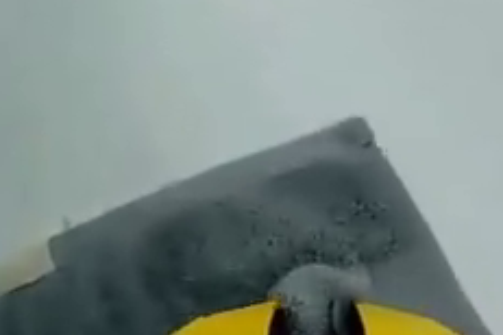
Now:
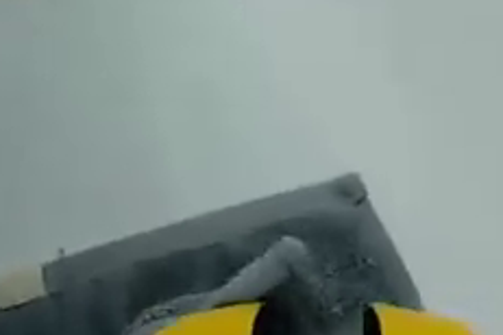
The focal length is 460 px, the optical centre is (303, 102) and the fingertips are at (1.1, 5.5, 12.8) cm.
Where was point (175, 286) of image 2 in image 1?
[186, 245]
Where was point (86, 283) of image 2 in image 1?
[94, 253]
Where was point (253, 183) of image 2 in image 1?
[256, 136]
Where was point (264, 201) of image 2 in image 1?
[269, 151]
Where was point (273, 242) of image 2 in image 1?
[282, 191]
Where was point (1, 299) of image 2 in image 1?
[9, 280]
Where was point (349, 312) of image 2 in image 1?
[363, 260]
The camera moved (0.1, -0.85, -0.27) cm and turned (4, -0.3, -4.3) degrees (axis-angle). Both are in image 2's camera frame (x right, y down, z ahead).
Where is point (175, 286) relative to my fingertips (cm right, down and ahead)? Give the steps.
Match in image 1: (186, 245)
Lens distortion: too large to triangulate
Depth ≈ 16.5 cm
Right of the camera ≈ -5.0 cm
Down from the camera ≈ 7.2 cm
From the fingertips = (right, down, depth) − fingertips = (-5.0, 7.2, 16.5) − (1.1, 5.5, 12.8) = (-6.1, 1.7, 3.7) cm
Between the fingers? no
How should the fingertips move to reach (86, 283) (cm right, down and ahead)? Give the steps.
Match in image 1: (94, 253)
Lens distortion: too large to triangulate
Depth ≈ 16.6 cm
Right of the camera ≈ -9.1 cm
Down from the camera ≈ 7.6 cm
From the fingertips = (right, down, depth) − fingertips = (-9.1, 7.6, 16.6) − (1.1, 5.5, 12.8) = (-10.2, 2.1, 3.8) cm
Between the fingers? no
